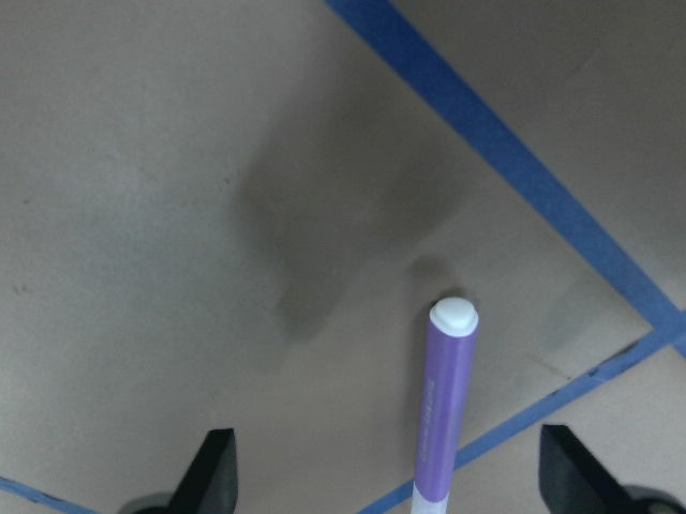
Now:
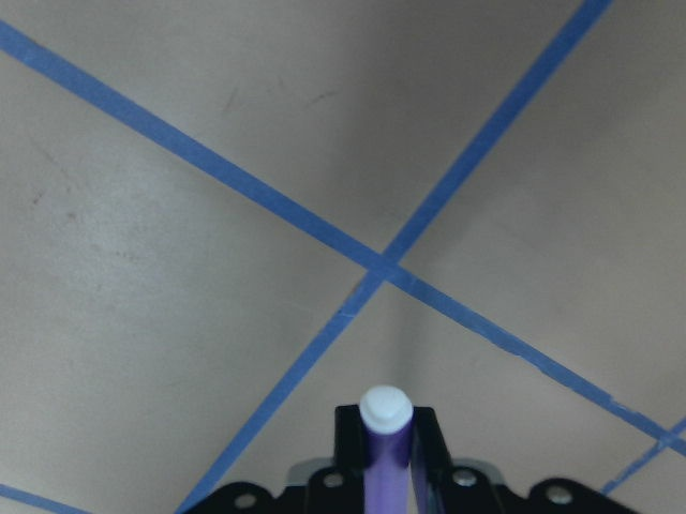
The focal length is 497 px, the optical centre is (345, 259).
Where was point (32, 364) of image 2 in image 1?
[165, 388]
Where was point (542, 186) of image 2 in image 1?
out of view
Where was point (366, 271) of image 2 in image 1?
[651, 328]
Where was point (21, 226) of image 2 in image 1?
[199, 213]
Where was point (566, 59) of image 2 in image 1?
out of view
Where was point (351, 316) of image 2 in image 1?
[602, 380]
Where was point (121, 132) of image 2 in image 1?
[395, 92]
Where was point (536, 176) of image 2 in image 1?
out of view
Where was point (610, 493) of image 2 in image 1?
out of view
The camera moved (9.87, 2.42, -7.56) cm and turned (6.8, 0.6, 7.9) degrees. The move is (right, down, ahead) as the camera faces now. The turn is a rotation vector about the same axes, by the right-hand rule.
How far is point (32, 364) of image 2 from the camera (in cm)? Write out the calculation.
Match in image 1: (165, 388)
Lens distortion: small
Corrected for the turn = (165, 388) rotated by (-6.8, -0.6, -7.9) degrees = (176, 479)
Shift in x = 176 - 32 = 144 px
Pixels from centre = 176 - 345 = -169 px
Depth = (focal length * move right - pixels from centre * move ahead) / shift = (497 * 9.87 - (-169) * (-7.56)) / 144 = (4905.39 - 1277.64) / 144 = 3627.75 / 144 = 25.2 cm
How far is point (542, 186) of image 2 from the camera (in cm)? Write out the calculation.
Match in image 1: out of view, so can't triangulate
Depth: about 23.4 cm
